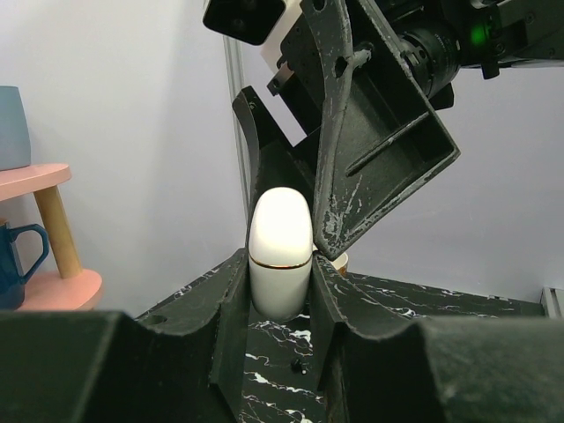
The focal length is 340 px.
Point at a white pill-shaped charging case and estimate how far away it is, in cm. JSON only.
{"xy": [280, 237], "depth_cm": 11.2}
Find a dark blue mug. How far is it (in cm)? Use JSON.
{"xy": [12, 278], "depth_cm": 41.8}
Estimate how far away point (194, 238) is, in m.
0.868
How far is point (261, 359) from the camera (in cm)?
58.7
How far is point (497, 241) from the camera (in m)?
0.727
